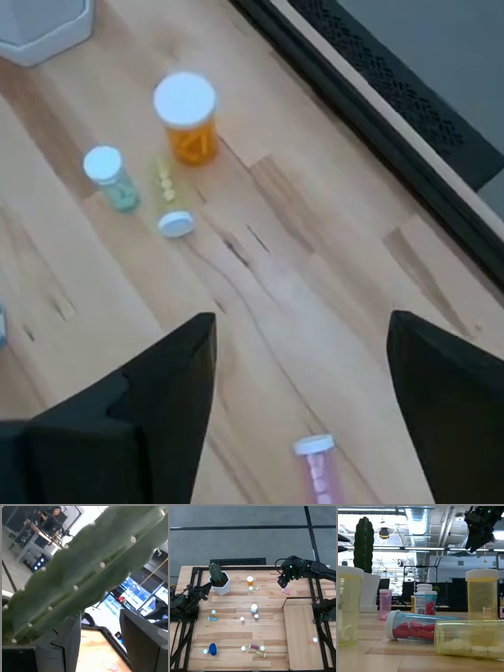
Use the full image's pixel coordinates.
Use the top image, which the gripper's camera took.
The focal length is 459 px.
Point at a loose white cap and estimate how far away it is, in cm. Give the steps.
Location: (175, 223)
Edges: (157, 224), (194, 224)
Size in pixels = 194 − 157 = 37 px
Actual size ≈ 2.8 cm
Distance from the camera = focal length × actual size / size in pixels = 459 × 2.8 / 37 = 34.7 cm
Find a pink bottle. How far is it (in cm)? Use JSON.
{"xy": [315, 467], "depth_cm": 31.1}
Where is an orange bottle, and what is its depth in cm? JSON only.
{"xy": [186, 119], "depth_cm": 32.1}
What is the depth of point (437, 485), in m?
0.083
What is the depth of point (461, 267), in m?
0.359
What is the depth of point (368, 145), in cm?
38.8
